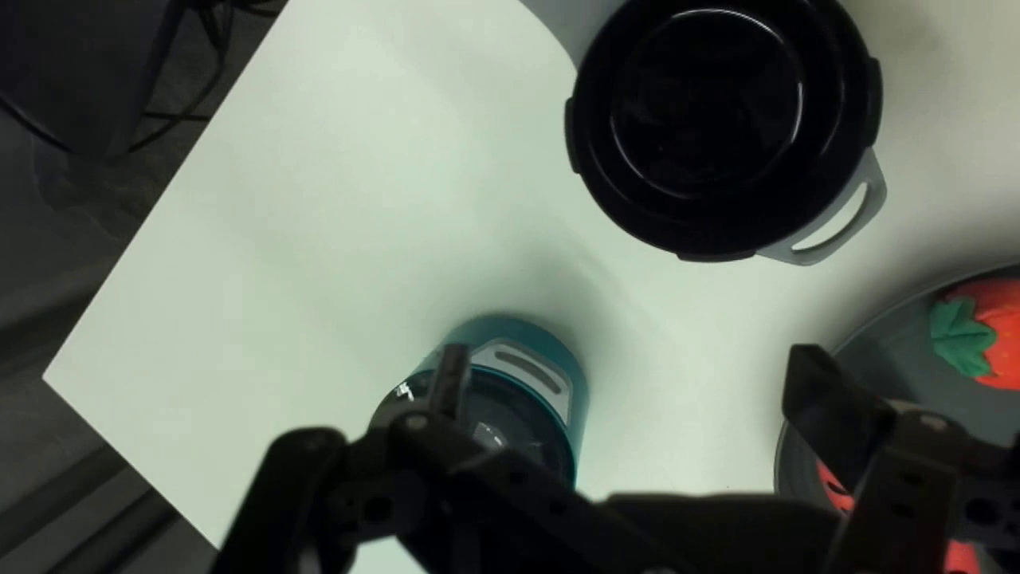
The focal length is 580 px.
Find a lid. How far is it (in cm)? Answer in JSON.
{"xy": [723, 106], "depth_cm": 28.5}
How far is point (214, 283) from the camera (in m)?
0.425
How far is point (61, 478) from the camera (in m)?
0.901
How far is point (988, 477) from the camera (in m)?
0.110
